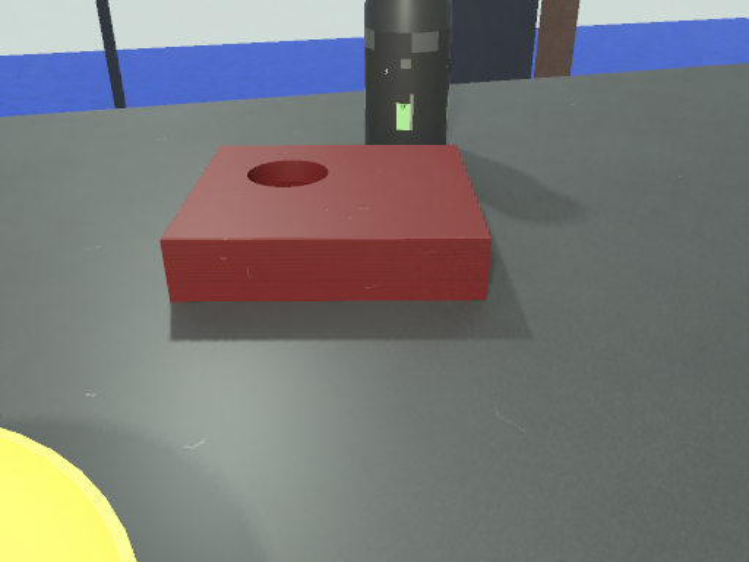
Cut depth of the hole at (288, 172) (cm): 1
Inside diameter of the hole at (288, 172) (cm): 3
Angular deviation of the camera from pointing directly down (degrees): 62
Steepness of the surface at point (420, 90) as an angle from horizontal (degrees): 90
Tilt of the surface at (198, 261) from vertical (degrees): 0
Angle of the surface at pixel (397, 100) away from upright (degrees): 0
